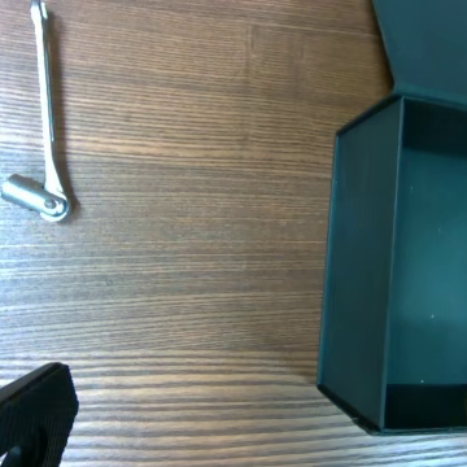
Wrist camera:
**Distance from the jaw tips to the thin silver wrench located at (38, 196) along the approach axis? Reply in plain English.**
Roughly 15.2 centimetres.

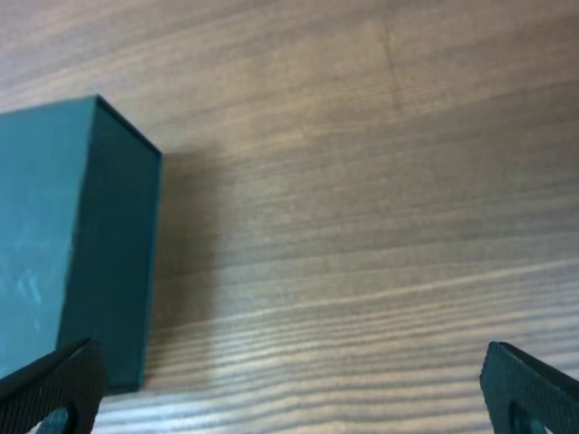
**Distance from the jaw tips to the box located at (36, 179) along the approach axis? Reply in plain English.**
Roughly 15.2 centimetres.

